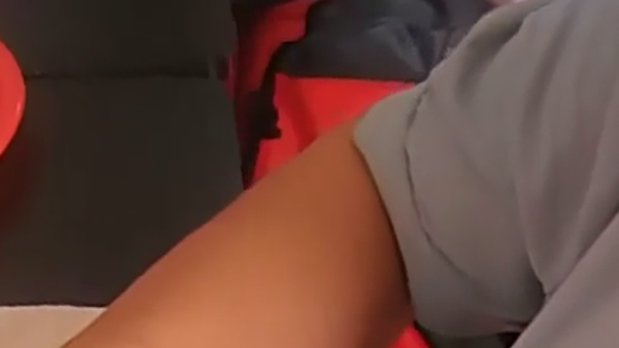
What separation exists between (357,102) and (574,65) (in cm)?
78.9

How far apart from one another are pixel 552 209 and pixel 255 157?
0.940 metres

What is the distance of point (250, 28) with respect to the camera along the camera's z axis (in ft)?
3.932

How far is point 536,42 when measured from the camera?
312mm

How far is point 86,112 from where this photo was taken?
0.502 m

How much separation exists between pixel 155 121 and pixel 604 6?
29.1 centimetres

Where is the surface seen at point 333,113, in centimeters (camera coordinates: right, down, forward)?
(2.7, -7.4, 110.9)

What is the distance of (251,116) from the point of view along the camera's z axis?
1134 millimetres

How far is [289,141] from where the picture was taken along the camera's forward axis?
46.45 inches

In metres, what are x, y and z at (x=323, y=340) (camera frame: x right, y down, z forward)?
(0.005, 0.060, 0.311)

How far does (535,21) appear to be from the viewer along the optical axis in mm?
322

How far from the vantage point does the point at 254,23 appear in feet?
3.915

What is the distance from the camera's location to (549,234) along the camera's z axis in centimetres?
28.5

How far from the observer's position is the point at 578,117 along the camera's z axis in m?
0.276

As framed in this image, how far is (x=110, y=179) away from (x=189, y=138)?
0.180 ft

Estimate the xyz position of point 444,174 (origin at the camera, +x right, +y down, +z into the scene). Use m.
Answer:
(0.048, 0.000, 0.324)
